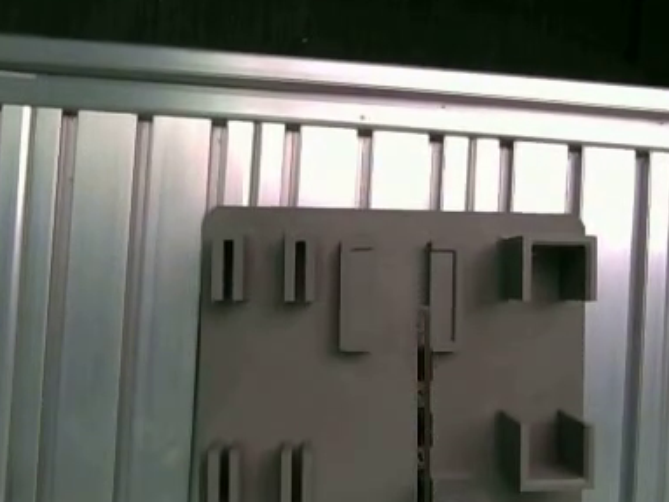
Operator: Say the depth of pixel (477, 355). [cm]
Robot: The distance from the camera to pixel (477, 355) is 37 centimeters.
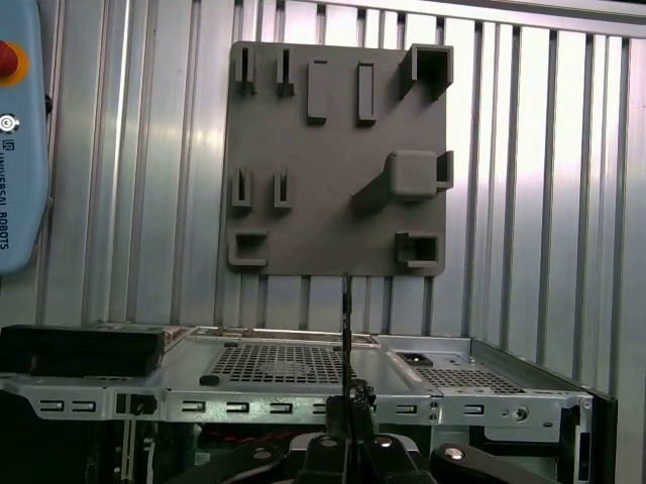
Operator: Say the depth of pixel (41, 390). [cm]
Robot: The distance from the camera to pixel (41, 390) is 19 centimeters.
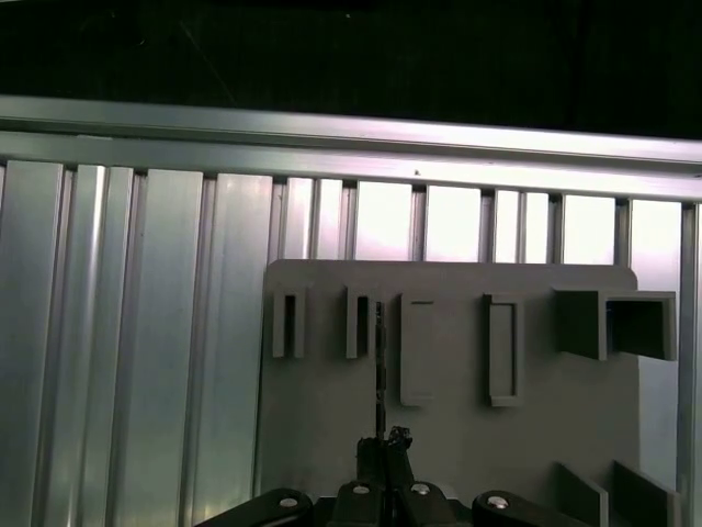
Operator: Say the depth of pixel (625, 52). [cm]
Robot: The distance from the camera to pixel (625, 52) is 104 centimeters.
